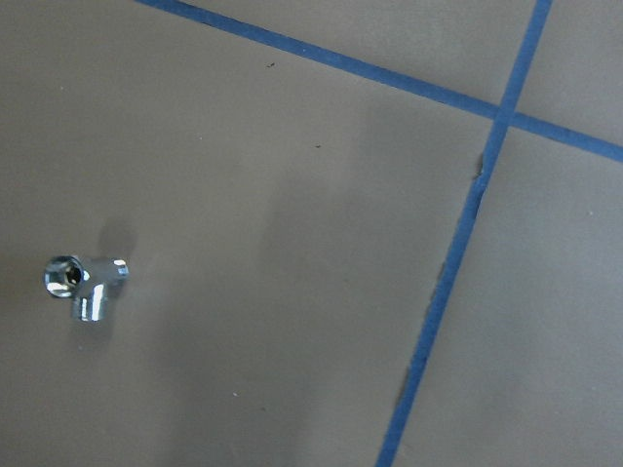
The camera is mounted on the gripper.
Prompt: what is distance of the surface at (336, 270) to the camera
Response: approximately 29.9 cm

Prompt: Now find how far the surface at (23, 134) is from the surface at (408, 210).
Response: approximately 27.2 cm

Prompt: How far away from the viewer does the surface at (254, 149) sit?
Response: approximately 30.6 cm

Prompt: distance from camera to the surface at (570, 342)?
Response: approximately 28.9 cm

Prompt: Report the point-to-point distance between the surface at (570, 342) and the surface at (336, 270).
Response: approximately 15.7 cm

